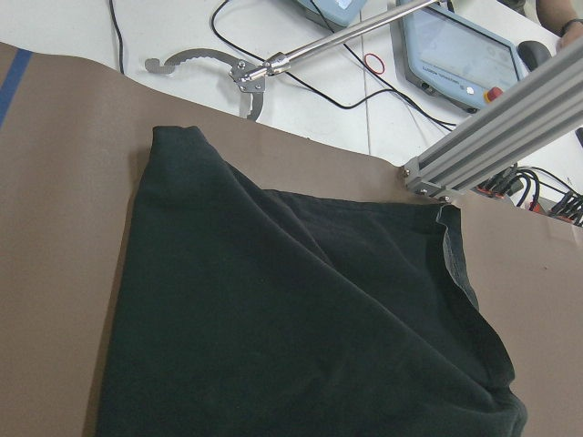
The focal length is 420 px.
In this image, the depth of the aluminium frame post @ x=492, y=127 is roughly 366 mm.
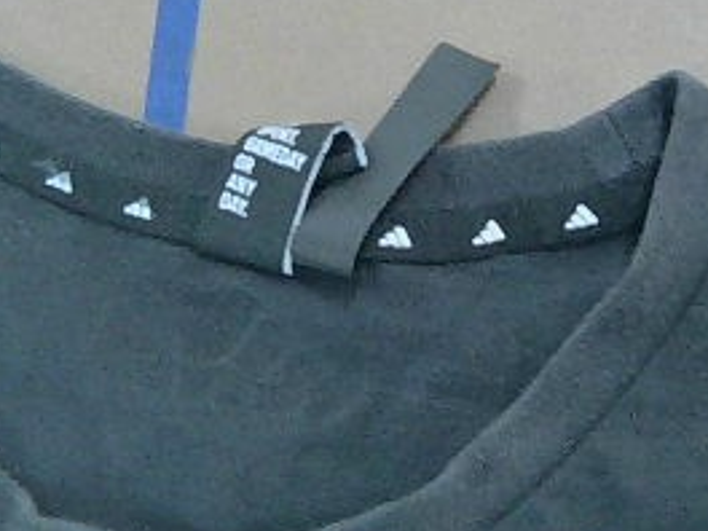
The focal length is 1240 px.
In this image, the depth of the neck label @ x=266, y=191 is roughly 257 mm.
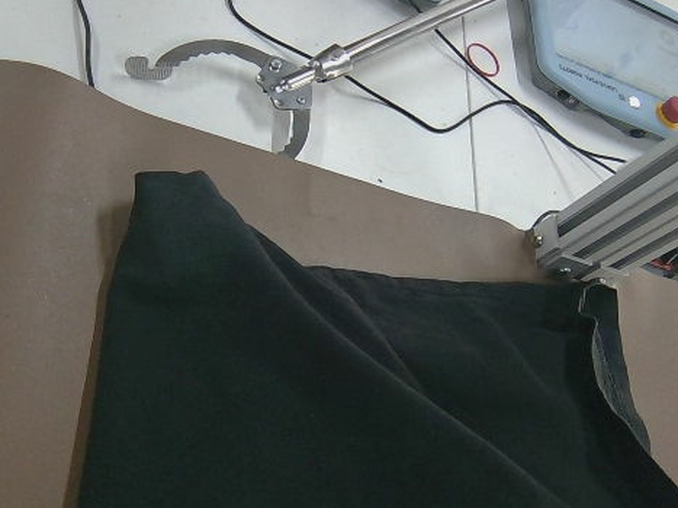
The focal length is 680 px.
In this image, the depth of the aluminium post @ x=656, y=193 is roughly 381 mm.
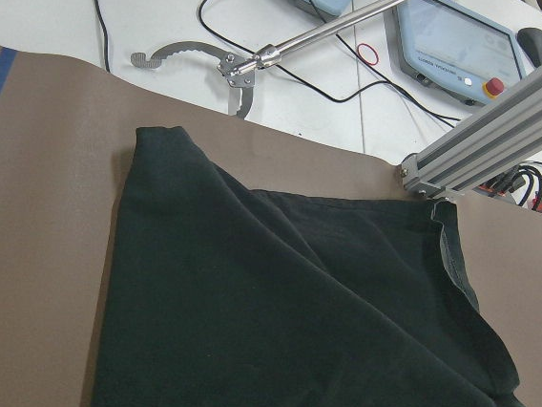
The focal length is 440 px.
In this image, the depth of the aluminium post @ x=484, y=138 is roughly 374 mm.
